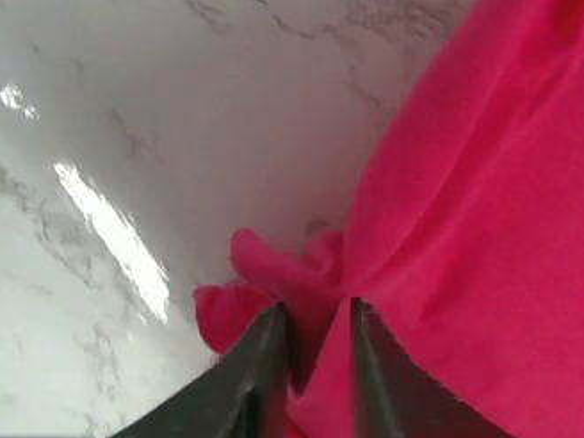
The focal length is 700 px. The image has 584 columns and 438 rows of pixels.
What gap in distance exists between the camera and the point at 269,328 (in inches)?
4.89

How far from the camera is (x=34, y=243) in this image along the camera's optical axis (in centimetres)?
26.5

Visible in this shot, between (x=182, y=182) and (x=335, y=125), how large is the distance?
6.5cm

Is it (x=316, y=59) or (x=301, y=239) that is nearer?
(x=316, y=59)

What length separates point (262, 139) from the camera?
0.902ft

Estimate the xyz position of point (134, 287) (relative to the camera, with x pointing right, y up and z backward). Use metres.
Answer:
(-0.063, -0.027, -0.282)

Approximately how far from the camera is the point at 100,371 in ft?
0.955

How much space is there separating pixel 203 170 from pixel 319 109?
51 millimetres

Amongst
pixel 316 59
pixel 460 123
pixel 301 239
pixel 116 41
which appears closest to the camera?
pixel 460 123

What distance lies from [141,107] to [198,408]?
187 mm

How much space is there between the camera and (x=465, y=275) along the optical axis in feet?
0.906

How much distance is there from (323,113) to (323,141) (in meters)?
0.012

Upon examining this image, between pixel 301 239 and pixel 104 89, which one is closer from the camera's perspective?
pixel 104 89

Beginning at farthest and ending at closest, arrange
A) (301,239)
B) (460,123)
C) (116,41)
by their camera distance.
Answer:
(301,239) → (116,41) → (460,123)

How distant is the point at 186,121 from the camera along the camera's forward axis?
0.265 meters

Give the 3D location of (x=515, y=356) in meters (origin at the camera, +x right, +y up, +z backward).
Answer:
(0.094, -0.058, -0.290)

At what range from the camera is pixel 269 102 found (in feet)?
0.887

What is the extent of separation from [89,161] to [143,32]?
1.99 inches

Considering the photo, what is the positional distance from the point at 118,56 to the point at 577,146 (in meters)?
0.180

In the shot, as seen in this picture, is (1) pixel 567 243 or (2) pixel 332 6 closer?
(2) pixel 332 6

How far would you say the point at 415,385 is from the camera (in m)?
0.096

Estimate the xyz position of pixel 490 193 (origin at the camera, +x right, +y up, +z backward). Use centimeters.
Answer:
(7.8, 1.0, -27.1)

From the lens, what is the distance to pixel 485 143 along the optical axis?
256 millimetres
